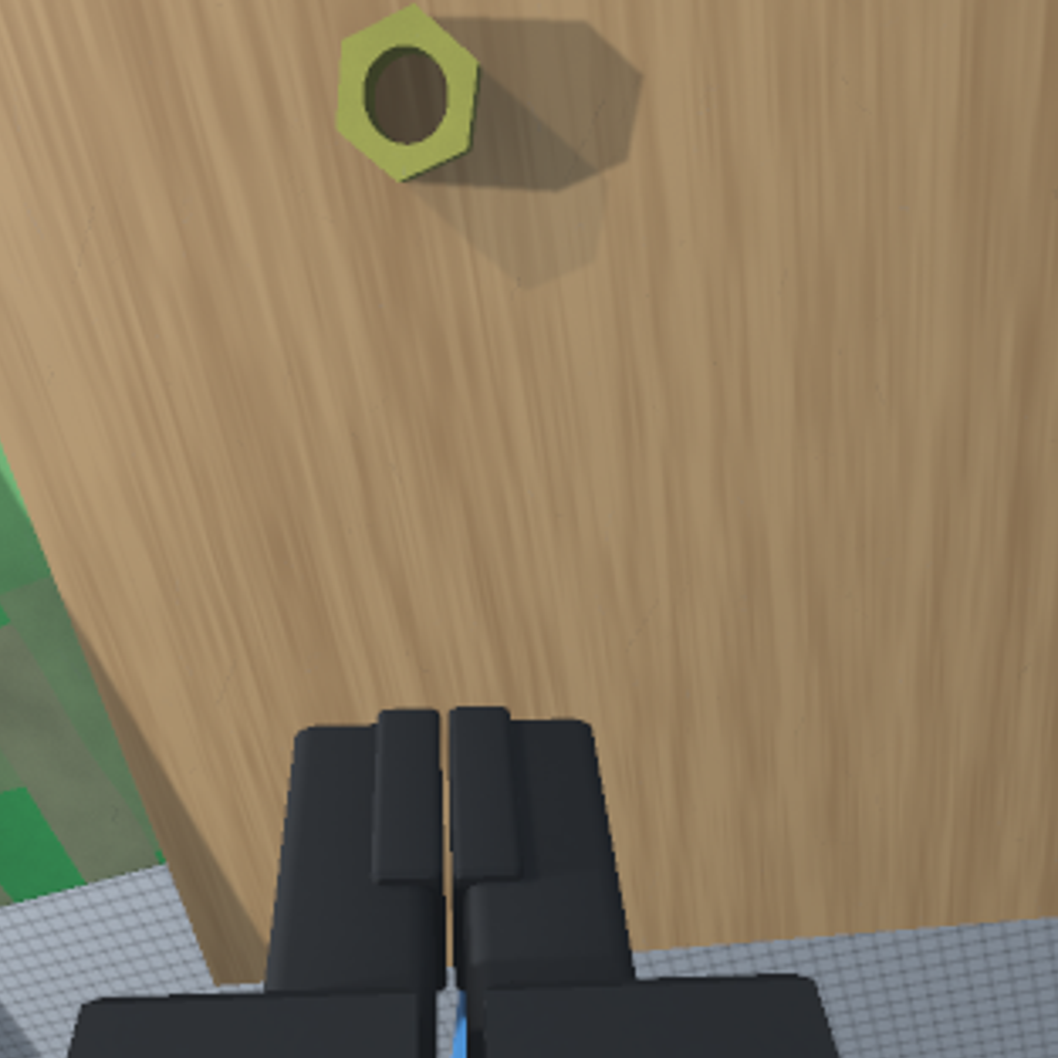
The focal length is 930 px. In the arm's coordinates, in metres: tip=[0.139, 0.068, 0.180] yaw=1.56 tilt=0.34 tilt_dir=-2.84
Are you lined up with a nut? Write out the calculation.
Nut: at (366, 76)
Spot straight below the gripper: (511, 367)
Error right in the image ≈ -0.042 m
Error up in the image ≈ 0.084 m
Image right, in the arm's axes = (cos(yaw), sin(yaw)) = (cos(1.56), sin(1.56)) = (0.011, 1.000)
Image up, in the arm's axes = (-sin(yaw), cos(yaw)) = (-1.000, 0.011)
Move = error right * image right + error up * image up = -0.042 * (0.011, 1.000) + 0.084 * (-1.000, 0.011) = (-0.084, -0.041) m
Goal = tip + move = (0.139, 0.068) + (-0.084, -0.041) = (0.055, 0.027) m
Length of the move = sqrt((-0.084)^2 + (-0.041)^2) = 0.093 m
Lined up (within 0.02 m)? 0.093 >= 0.02, so no
